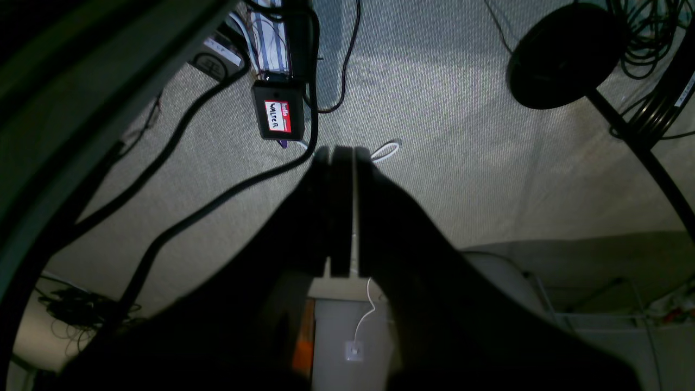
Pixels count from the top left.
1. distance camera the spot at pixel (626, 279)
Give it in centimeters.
124.0 cm
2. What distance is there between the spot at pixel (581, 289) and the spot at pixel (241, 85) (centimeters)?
155.8 cm
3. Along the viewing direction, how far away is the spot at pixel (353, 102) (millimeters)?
641 mm
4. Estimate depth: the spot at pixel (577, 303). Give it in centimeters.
140.6 cm
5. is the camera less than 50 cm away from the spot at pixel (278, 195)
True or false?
False
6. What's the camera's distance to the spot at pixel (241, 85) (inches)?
24.2 in
